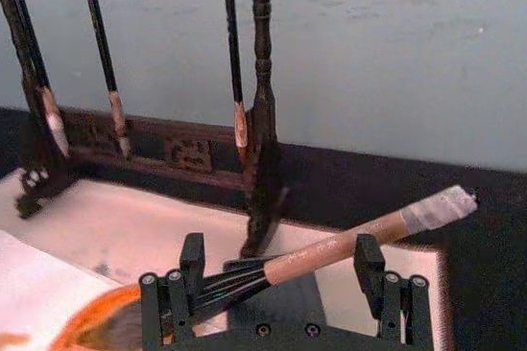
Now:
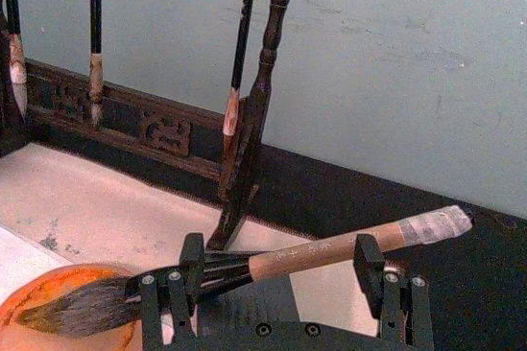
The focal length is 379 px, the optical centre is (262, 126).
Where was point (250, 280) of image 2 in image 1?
[268, 284]
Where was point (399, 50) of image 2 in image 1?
[411, 28]
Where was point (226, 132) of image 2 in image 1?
[238, 144]
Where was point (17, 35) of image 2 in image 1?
[47, 87]
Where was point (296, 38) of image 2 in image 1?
[305, 37]
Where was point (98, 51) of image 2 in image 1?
[114, 89]
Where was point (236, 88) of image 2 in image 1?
[239, 102]
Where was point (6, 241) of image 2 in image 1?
[65, 272]
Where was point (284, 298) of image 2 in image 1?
[310, 298]
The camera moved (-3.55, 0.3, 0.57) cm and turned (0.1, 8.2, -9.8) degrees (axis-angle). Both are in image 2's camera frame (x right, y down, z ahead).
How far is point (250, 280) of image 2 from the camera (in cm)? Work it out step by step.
In image 1: (268, 284)
Lens distortion: small
Corrected for the turn = (268, 284) rotated by (-0.1, -8.2, 9.8) degrees = (186, 281)
Shift in x = 186 - 250 = -64 px
Pixels from centre = 186 - 262 = -76 px
Depth = (focal length * move right - pixels from centre * move ahead) / shift = (379 * (-3.55) - (-76) * 0.57) / (-64) = (-1345.45 - (-43.32)) / (-64) = -1302.13 / (-64) = 20.3 cm
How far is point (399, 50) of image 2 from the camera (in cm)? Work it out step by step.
In image 1: (411, 28)
Lens distortion: small
Corrected for the turn = (411, 28) rotated by (-0.1, -8.2, 9.8) degrees = (365, 54)
Shift in x = 365 - 399 = -34 px
Pixels from centre = 365 - 262 = 103 px
Depth = (focal length * move right - pixels from centre * move ahead) / shift = (379 * (-3.55) - 103 * 0.57) / (-34) = (-1345.45 - 58.71) / (-34) = -1404.16 / (-34) = 41.3 cm
